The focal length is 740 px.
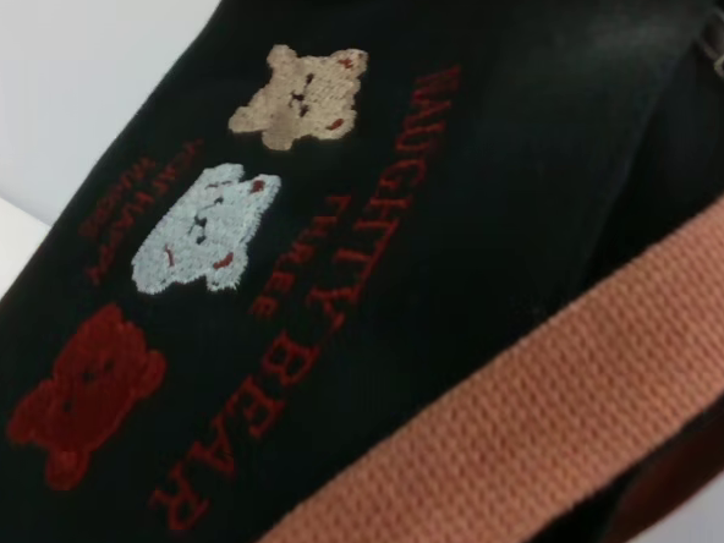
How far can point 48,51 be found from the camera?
0.717 metres

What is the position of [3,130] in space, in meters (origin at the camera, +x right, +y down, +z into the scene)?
(-0.350, -0.138, 0.729)

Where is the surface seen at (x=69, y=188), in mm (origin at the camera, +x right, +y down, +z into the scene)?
(-312, -88, 796)

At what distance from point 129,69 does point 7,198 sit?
7.15 inches

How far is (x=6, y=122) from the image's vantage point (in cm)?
72.7

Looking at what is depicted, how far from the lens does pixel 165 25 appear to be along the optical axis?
2.510 ft

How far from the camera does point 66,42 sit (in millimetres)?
721

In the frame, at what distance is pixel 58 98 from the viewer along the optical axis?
743 millimetres

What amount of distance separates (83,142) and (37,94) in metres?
0.067

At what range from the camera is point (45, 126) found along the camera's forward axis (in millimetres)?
750

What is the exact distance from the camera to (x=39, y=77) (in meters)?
0.724

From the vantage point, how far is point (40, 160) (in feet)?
2.508

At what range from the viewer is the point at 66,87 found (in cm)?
74.2

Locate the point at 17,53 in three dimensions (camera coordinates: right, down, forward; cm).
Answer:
(-32.3, -20.5, 70.2)
